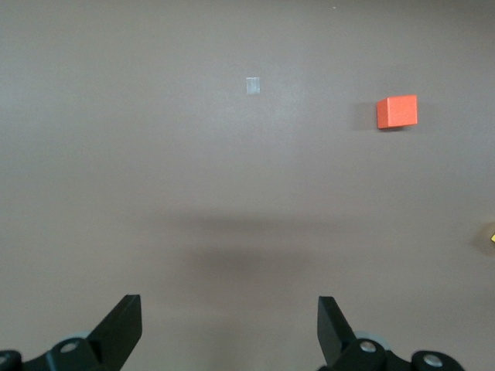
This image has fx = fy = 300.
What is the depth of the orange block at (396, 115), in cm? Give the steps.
True size: about 4.9 cm
Endpoints: (395, 97), (398, 126)
Size in pixels = sqrt((398 - 395)^2 + (126 - 97)^2) = 29 px
Distance from the camera = focal length * true size / size in pixels = 300 * 4.9 / 29 = 50.7 cm
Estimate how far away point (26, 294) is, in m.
0.616
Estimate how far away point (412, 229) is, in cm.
57.3
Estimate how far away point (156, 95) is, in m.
0.558
